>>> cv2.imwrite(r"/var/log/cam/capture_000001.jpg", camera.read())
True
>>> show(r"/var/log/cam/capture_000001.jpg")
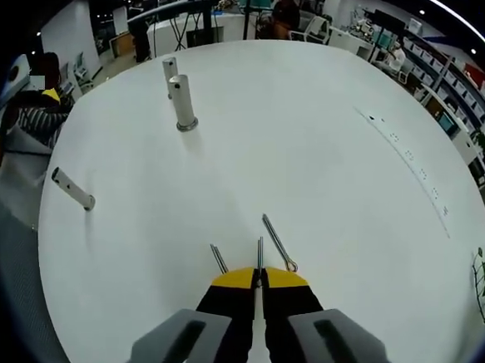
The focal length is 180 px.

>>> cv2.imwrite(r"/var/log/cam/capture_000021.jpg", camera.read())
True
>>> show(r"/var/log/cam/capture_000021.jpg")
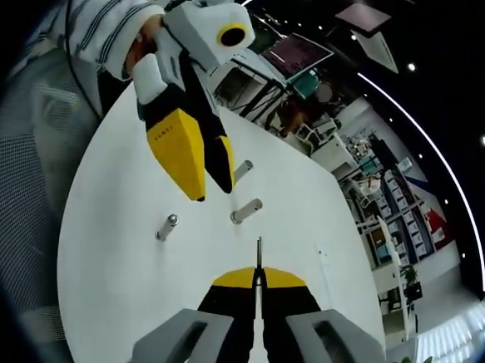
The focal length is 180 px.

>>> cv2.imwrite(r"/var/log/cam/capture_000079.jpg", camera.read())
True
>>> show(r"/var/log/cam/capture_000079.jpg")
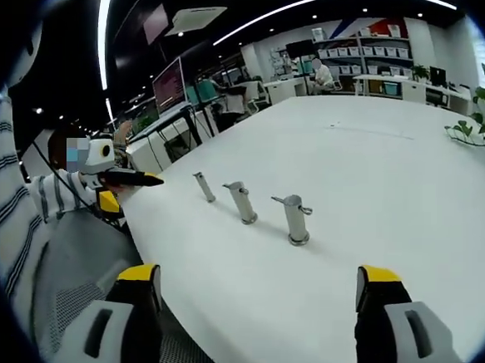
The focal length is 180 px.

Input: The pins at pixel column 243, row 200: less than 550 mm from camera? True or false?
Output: true
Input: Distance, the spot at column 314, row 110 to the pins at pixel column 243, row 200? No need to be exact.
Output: around 619 mm
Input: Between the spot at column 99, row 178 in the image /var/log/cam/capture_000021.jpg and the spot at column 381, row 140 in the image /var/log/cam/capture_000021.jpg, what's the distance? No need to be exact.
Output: around 4173 mm
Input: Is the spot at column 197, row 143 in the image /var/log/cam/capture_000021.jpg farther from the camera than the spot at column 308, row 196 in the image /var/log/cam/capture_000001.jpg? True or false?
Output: false
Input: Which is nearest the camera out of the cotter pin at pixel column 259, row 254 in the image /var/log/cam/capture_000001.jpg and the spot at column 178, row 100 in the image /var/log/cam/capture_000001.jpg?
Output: the cotter pin at pixel column 259, row 254 in the image /var/log/cam/capture_000001.jpg
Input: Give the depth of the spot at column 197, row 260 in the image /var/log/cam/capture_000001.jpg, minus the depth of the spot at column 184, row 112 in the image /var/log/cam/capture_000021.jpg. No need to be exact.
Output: 37 mm
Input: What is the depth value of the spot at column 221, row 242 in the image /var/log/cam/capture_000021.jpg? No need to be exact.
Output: around 280 mm
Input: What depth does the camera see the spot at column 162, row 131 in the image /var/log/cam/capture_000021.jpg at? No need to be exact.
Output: around 81 mm
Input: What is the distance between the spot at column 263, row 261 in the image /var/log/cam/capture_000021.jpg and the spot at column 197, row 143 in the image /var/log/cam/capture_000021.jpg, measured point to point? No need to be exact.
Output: around 286 mm
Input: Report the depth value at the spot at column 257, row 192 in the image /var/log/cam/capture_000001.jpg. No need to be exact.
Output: around 155 mm
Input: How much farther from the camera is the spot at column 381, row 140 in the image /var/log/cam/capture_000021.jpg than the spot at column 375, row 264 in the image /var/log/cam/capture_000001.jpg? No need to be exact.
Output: 2696 mm
